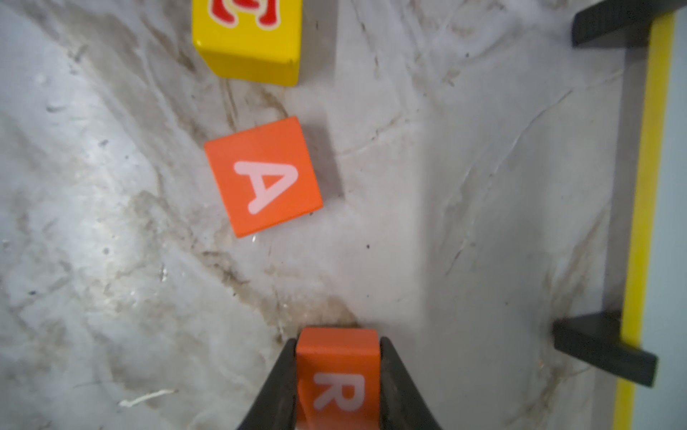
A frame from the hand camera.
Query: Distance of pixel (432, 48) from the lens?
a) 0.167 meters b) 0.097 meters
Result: b) 0.097 meters
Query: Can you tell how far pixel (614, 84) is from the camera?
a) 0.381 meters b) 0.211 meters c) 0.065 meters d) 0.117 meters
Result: d) 0.117 meters
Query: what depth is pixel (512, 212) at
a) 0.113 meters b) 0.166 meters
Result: a) 0.113 meters
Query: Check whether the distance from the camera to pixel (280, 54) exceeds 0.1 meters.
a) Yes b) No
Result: b) No
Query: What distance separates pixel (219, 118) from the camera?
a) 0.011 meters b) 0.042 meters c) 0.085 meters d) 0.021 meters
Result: c) 0.085 meters
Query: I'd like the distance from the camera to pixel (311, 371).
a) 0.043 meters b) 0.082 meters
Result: b) 0.082 meters
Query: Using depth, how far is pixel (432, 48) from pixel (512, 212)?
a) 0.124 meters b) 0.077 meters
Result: b) 0.077 meters
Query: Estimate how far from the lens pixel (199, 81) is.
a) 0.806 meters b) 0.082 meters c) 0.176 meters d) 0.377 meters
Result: b) 0.082 meters
